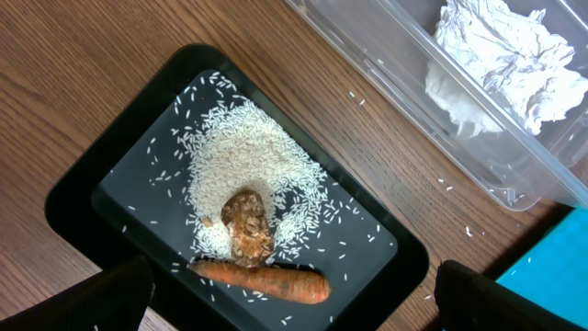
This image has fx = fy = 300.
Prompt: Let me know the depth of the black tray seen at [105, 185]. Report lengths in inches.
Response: 10.3 inches.

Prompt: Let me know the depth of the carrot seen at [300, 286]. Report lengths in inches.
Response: 10.1 inches.

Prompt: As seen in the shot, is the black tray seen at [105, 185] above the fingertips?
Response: Yes.

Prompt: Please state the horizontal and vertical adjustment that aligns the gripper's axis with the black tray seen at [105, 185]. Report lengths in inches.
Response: Left 6.6 inches; down 2.3 inches.

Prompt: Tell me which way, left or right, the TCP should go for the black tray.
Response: Left.

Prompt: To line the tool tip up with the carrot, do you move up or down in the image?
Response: Down.

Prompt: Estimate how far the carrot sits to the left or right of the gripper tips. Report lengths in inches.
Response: Right 0.2 inches.

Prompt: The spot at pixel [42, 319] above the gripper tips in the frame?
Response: No.

